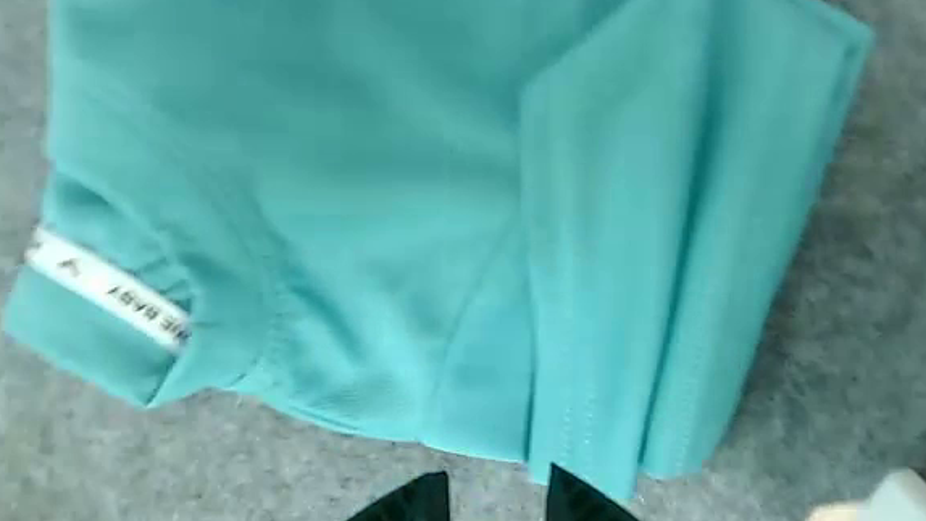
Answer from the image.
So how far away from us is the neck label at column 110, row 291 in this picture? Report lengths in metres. Close to 0.181 metres.
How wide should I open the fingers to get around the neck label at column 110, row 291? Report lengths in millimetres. Around 11 millimetres across.
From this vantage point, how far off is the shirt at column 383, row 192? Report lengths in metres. Its depth is about 0.187 metres.
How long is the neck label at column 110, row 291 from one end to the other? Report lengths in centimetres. It's about 4.4 centimetres long.
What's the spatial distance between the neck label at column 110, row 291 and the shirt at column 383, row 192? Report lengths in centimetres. About 7.2 centimetres.
